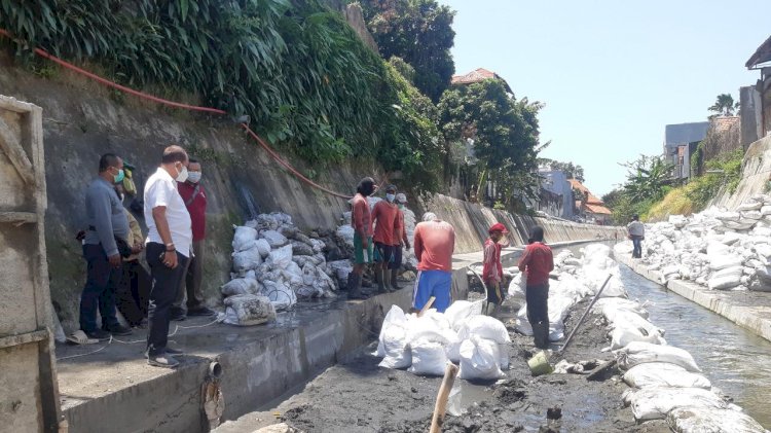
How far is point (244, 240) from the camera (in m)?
7.488
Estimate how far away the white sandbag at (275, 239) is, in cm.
778.1
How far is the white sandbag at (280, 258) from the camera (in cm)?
734.0
